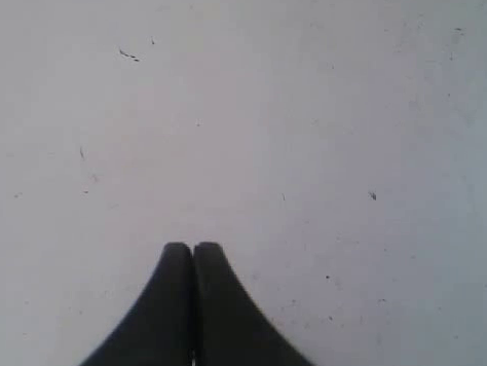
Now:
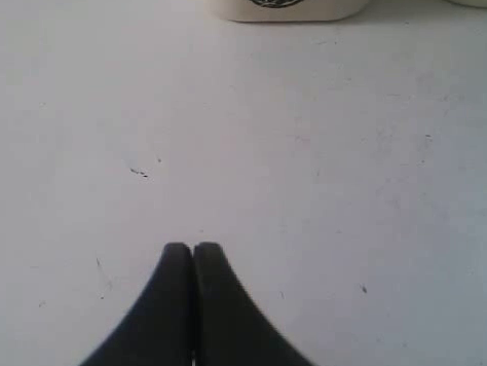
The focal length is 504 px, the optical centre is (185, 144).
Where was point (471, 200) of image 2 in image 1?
out of view
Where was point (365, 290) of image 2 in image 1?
[373, 196]
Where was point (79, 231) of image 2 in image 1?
[60, 118]
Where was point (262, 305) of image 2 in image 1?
[261, 207]
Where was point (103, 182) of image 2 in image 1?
[88, 64]
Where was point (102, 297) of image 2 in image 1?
[85, 191]
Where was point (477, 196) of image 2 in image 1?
out of view
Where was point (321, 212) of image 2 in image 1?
[331, 109]
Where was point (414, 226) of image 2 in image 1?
[433, 129]
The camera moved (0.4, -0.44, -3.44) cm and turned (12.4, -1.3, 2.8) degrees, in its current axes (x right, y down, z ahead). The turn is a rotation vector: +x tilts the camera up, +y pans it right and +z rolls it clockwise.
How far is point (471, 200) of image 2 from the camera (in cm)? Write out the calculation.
Match in image 1: out of view, so can't triangulate
Estimated depth ≈ 29.6 cm
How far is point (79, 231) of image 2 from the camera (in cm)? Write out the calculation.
Match in image 1: (60, 118)
Lens distortion: small
With the camera's turn undone = (60, 118) rotated by (-12.4, 1.3, -2.8) degrees = (72, 234)
Disparity in x = 72 - 79 = -7 px, too small to triangulate
Estimated depth ≈ 29.4 cm
